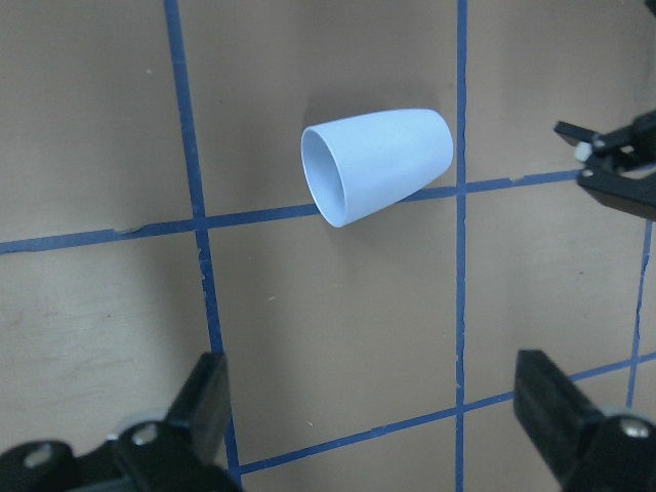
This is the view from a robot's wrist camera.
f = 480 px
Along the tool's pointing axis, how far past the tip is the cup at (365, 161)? About 19.9 cm
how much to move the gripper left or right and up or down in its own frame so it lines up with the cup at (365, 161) Right by 0.5 cm / up by 5.8 cm
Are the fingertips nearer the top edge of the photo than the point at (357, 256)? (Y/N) N
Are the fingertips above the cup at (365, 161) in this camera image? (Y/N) N
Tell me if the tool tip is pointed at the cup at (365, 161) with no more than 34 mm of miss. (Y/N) N
